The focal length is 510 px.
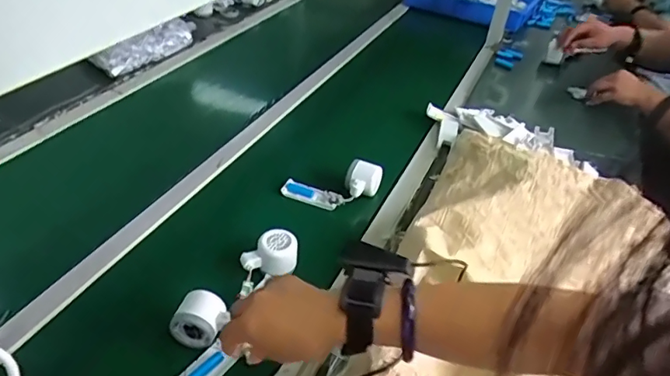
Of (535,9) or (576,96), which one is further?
(535,9)

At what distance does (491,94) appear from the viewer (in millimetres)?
1308

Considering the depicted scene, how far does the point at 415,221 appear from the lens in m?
0.787

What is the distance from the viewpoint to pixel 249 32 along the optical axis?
151.7 centimetres

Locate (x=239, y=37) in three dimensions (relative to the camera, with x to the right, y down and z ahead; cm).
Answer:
(-27.9, -44.1, 149.1)

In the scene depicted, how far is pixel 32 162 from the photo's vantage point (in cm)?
126.8

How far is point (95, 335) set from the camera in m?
0.757

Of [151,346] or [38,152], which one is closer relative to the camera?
[151,346]

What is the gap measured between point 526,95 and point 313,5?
791 millimetres

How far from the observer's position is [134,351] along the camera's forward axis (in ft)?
2.512

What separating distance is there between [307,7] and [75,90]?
842 mm

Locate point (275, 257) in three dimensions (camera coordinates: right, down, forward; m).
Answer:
(-0.087, 0.102, 0.743)

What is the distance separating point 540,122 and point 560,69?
22.5 cm

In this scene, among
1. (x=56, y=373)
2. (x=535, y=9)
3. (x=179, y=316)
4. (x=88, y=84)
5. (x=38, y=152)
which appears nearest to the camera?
(x=179, y=316)

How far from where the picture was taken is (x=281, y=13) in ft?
5.284

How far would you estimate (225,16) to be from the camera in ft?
5.015

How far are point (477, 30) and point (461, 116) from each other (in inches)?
25.91

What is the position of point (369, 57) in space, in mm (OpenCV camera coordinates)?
(105, -399, 1552)

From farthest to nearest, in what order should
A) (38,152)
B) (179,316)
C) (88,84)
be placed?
(38,152), (88,84), (179,316)

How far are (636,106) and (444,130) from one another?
0.512m

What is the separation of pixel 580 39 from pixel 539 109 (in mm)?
241

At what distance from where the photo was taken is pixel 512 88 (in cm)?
131.6

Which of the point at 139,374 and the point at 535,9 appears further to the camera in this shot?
the point at 535,9
